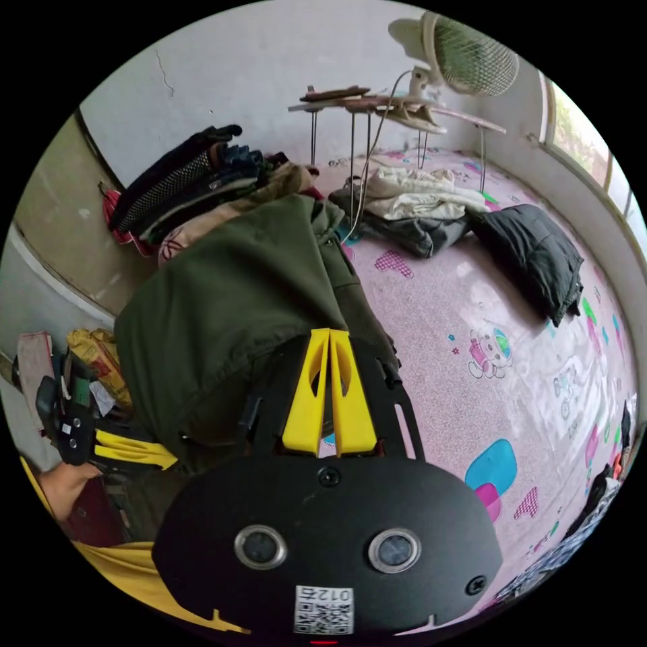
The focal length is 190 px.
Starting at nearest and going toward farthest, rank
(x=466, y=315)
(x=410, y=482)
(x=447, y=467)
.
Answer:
(x=410, y=482)
(x=447, y=467)
(x=466, y=315)

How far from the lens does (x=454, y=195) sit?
330 mm

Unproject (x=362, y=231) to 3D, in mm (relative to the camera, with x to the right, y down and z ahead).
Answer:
(91, -240, 421)

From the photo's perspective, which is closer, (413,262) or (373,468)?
(373,468)

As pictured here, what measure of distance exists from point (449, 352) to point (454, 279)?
17.4cm

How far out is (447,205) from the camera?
33.3 centimetres

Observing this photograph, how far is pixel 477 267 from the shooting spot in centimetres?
35.2

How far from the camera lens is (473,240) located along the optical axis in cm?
39.2

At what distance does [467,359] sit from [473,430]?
4.80 inches

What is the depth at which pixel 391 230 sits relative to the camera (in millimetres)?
375

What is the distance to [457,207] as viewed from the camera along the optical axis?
332mm

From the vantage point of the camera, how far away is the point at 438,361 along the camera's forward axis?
0.922ft

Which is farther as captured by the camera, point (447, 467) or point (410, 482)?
point (447, 467)

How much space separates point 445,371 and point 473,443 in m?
0.14

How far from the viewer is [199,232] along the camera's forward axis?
360 mm

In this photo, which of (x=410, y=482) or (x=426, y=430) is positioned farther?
(x=426, y=430)

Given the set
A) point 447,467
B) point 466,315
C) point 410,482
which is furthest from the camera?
point 466,315

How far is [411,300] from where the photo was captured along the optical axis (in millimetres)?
337

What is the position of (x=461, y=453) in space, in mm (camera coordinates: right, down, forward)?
(214, 194, 212)

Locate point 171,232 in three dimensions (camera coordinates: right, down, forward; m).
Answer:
(-0.397, -0.250, 0.351)

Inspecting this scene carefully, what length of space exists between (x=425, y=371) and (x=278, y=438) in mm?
284

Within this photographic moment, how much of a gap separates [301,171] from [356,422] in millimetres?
512

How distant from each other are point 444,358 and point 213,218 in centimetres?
57.0
